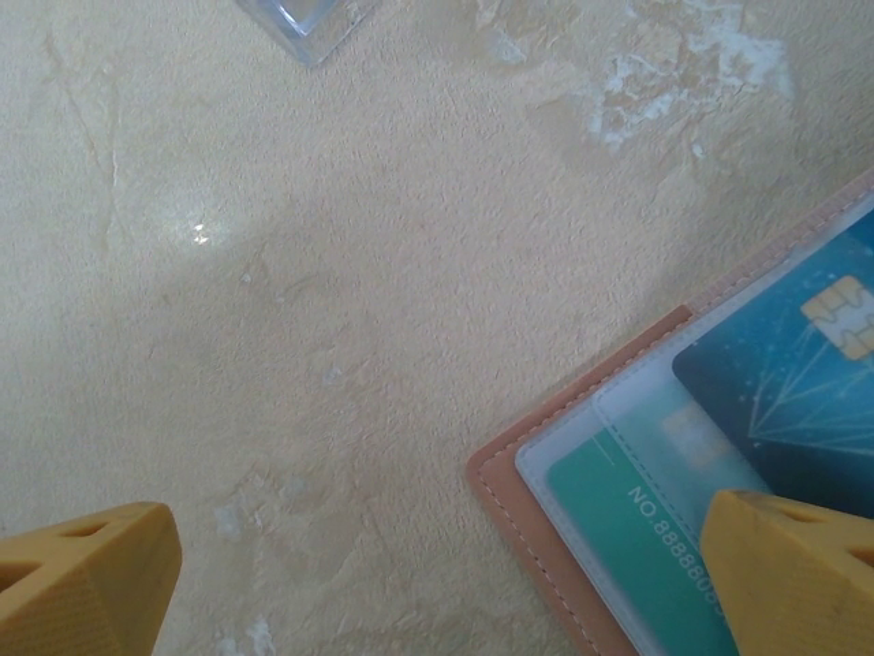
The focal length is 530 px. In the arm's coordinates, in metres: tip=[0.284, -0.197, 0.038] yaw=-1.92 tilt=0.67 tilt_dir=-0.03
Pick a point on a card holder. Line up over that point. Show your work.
Card holder: at (500, 472)
Spot straight below the gripper: (462, 500)
Offset right in the picture ≈ 0.008 m
Offset up in the picture ≈ 0.006 m
Picture right, in the arm's axes = (cos(yaw), sin(yaw)) = (cos(-1.92), sin(-1.92)) = (-0.342, -0.940)
Picture up, in the arm's axes = (-sin(yaw), cos(yaw)) = (0.940, -0.342)
Move = offset right · picture right + offset up · picture up = 0.008 · (-0.342, -0.940) + 0.006 · (0.940, -0.342) = (0.003, -0.010) m
Goal = tip + move = (0.284, -0.197) + (0.003, -0.010) = (0.287, -0.207) m
Length of the move = √(0.003² + (-0.010)²) = 0.010 m
Already lined up (within 0.02 m)? 0.010 < 0.02, so yes
